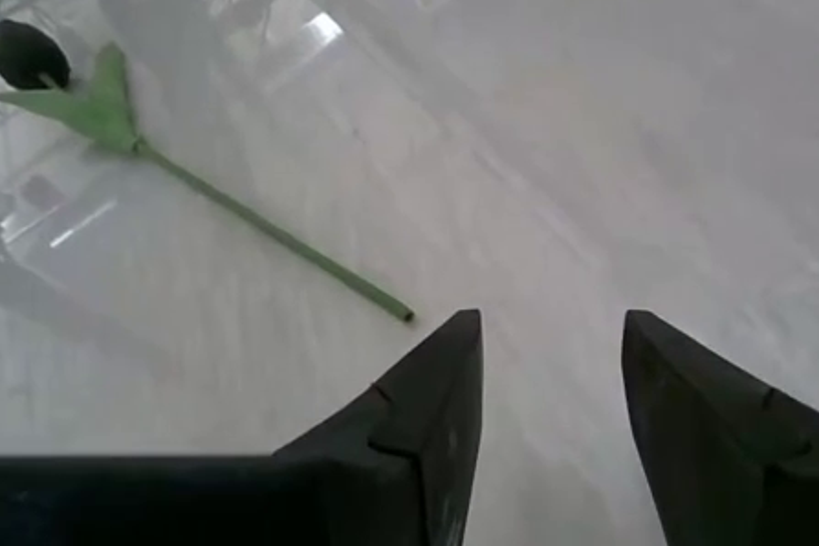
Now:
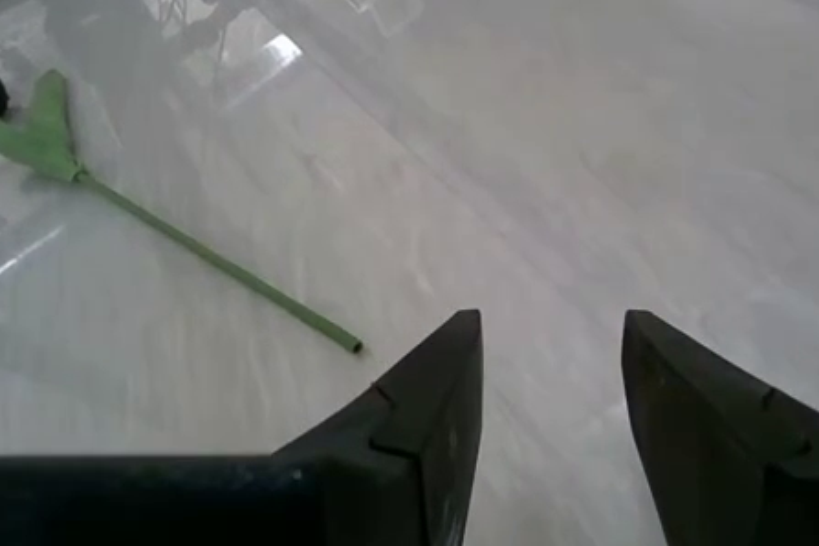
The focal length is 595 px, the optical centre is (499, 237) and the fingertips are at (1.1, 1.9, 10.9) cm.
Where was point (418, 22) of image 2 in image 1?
out of view
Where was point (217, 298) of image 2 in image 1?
[270, 266]
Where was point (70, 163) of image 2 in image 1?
[129, 133]
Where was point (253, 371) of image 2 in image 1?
[305, 335]
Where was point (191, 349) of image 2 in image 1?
[244, 314]
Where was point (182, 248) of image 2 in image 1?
[236, 216]
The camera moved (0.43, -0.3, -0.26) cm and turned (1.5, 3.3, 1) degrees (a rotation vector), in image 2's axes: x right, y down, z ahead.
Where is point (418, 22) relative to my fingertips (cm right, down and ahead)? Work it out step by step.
In image 1: out of view, so can't triangulate
Depth by eye ~ 26.7 cm
Right of the camera = (x - centre x) * depth / focal length = (418 - 499) * 26.7 / 595 = -3.6 cm
Down from the camera = (y - centre y) * depth / focal length = (22 - 237) * 26.7 / 595 = -9.6 cm
From the fingertips = (right, down, depth) - fingertips = (-3.6, -9.6, 26.7) - (1.1, 1.9, 10.9) = (-4.7, -11.5, 15.8) cm
Between the fingers? no
